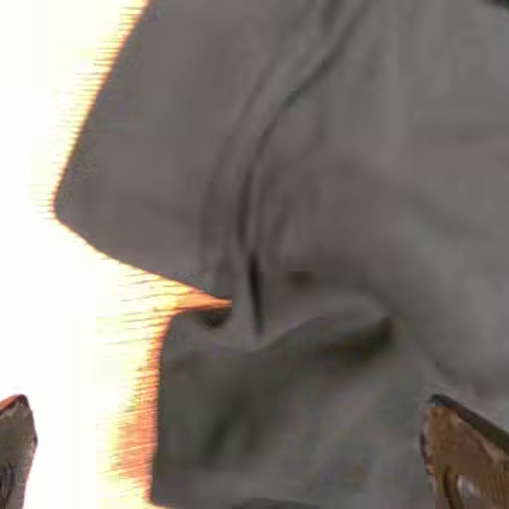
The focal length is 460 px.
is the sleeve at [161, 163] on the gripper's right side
no

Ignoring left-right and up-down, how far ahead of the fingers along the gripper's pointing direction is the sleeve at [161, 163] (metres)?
about 0.111 metres

